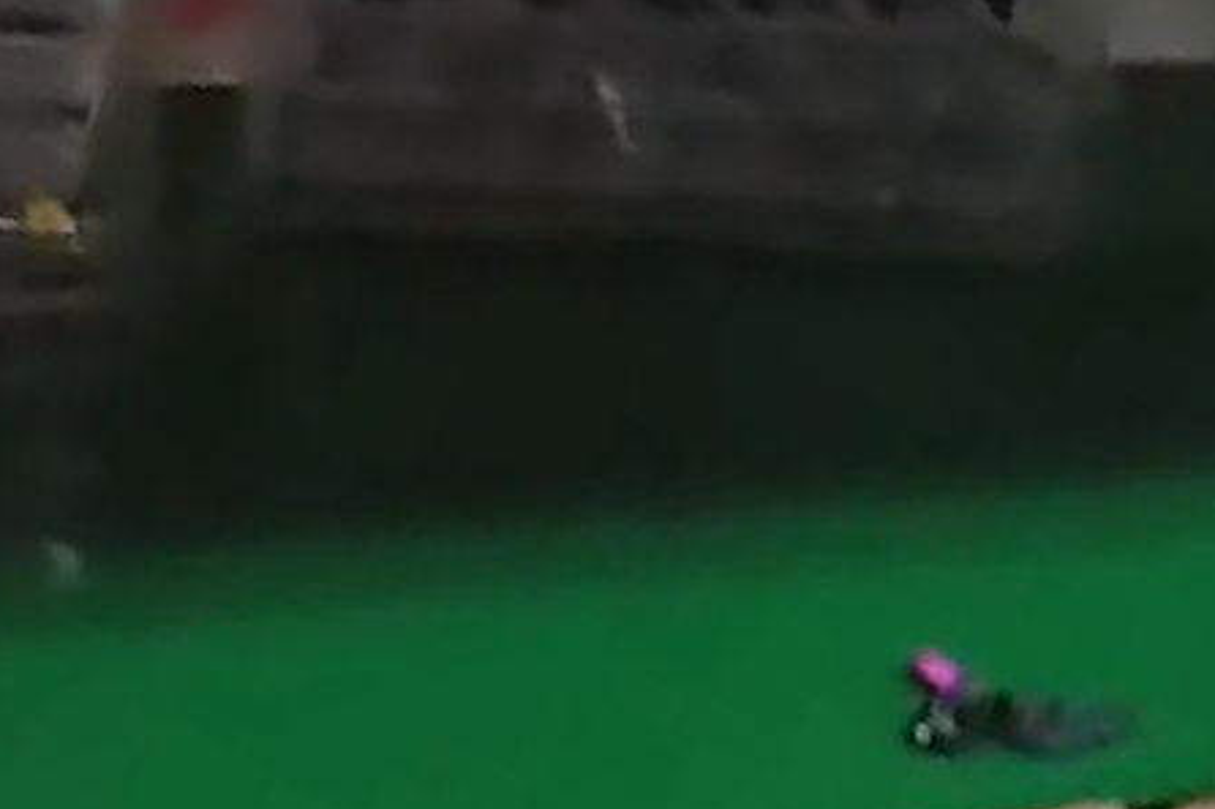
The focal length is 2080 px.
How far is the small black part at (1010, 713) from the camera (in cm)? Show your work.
Endpoints: (906, 665), (1125, 737)
Actual size ≈ 5.4 cm
Apparent size = √((1125 − 906)² + (737 − 665)²) = 231 px
Depth = focal length × actual size / apparent size = 2080 × 5.4 / 231 = 48.6 cm
